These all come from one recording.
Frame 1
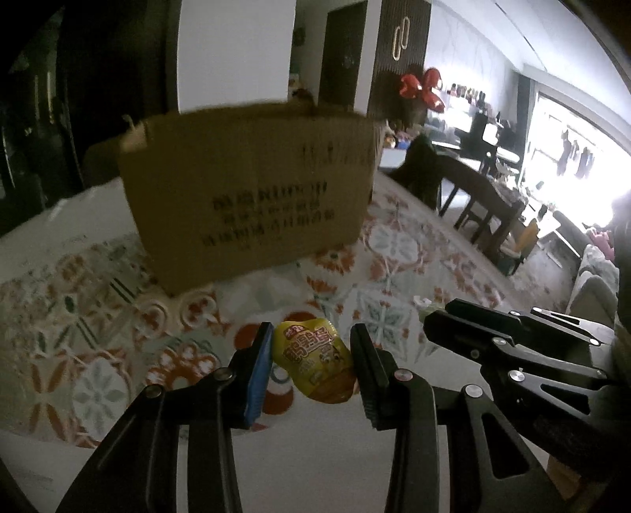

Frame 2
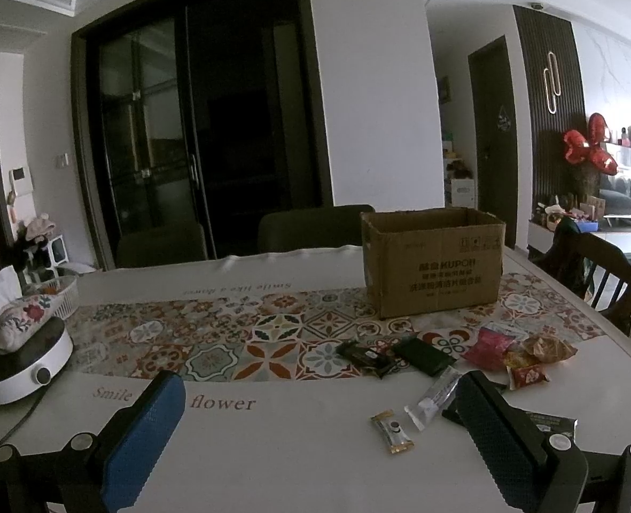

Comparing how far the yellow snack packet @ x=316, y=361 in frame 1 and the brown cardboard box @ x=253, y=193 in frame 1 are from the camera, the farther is the brown cardboard box.
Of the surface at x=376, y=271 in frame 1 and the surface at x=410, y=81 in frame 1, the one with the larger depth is the surface at x=410, y=81 in frame 1.
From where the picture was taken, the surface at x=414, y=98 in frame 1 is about 75.4 inches away.
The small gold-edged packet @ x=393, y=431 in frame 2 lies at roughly 11.7 inches from the camera.
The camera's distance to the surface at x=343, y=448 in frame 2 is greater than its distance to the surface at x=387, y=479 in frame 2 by 1.8 inches.
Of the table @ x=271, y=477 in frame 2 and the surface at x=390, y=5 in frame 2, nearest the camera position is the table @ x=271, y=477 in frame 2.
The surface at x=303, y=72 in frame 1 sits 110.6 inches from the camera.
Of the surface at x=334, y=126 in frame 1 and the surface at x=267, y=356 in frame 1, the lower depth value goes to the surface at x=267, y=356 in frame 1.
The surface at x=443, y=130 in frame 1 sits 94.2 inches from the camera.
